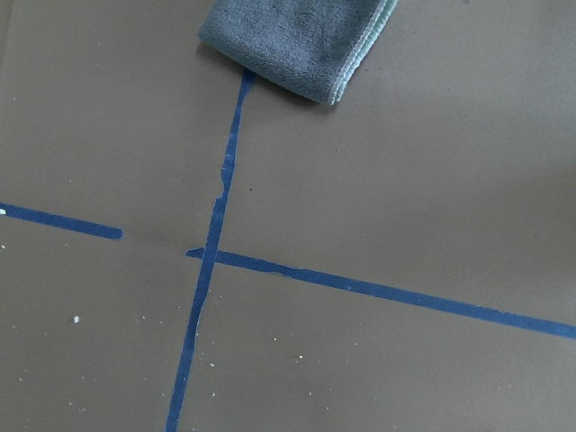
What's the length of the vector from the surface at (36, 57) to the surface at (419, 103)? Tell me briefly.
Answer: Taking depth into account, the surface at (36, 57) and the surface at (419, 103) are 30.9 cm apart.
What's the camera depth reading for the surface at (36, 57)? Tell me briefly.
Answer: From the lens, the surface at (36, 57) is about 33.5 cm away.
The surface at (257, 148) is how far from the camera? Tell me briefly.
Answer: The distance between the lens and the surface at (257, 148) is 32.9 cm.
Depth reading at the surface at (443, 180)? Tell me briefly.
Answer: Seen from the camera, the surface at (443, 180) lies at a depth of 32.4 cm.
